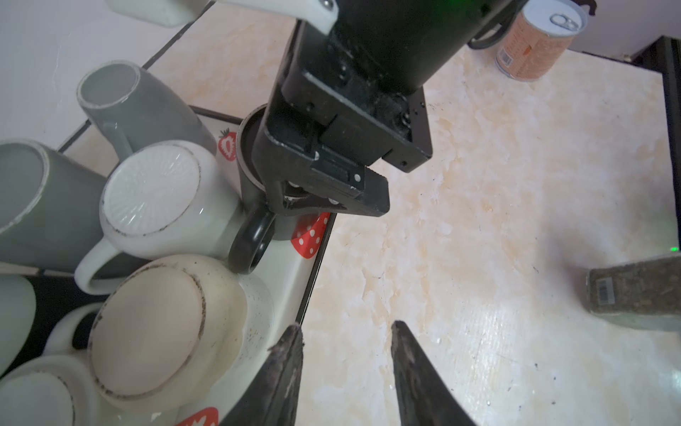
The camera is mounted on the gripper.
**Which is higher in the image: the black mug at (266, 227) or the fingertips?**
the black mug at (266, 227)

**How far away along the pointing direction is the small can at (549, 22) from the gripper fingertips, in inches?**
11.5 inches

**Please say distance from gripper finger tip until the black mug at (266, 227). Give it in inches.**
3.8 inches

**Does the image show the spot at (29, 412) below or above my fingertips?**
below

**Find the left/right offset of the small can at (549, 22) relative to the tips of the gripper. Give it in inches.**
right 10.2 inches

